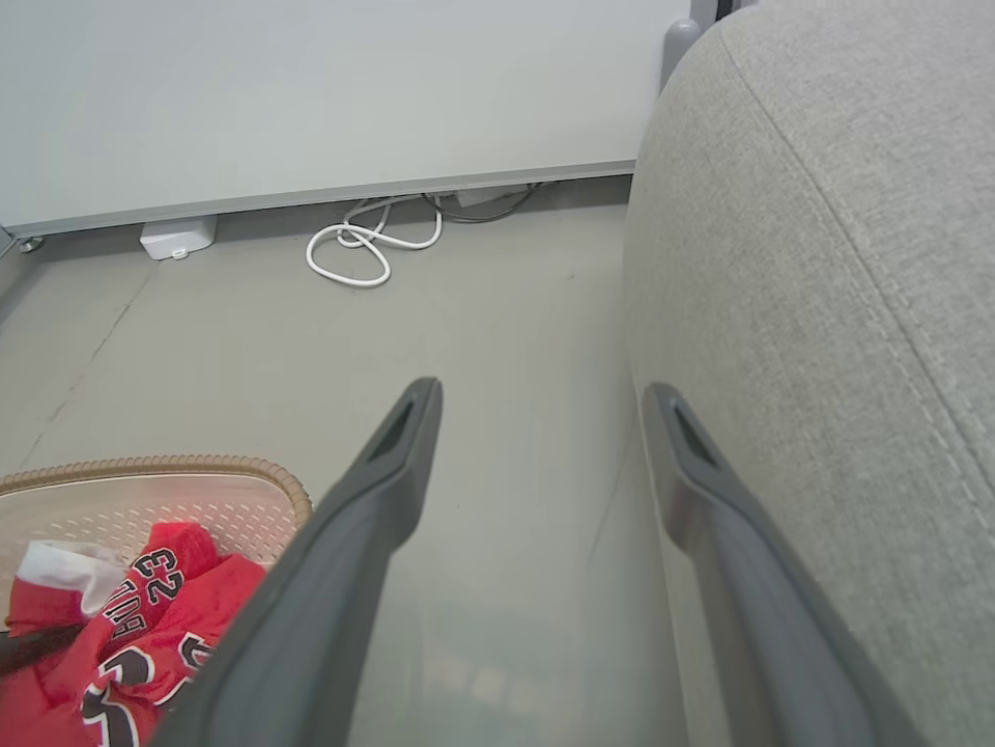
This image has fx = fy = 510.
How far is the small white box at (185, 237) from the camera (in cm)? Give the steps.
Actual size: about 9.9 cm
Endpoints: (142, 244), (214, 233)
Apparent size = sqrt((214 - 142)^2 + (244 - 233)^2) = 73 px
Distance = focal length * actual size / apparent size = 510 * 9.9 / 73 = 69.2 cm
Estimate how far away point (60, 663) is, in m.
0.259
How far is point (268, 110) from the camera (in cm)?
58.6
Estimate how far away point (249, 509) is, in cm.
35.6
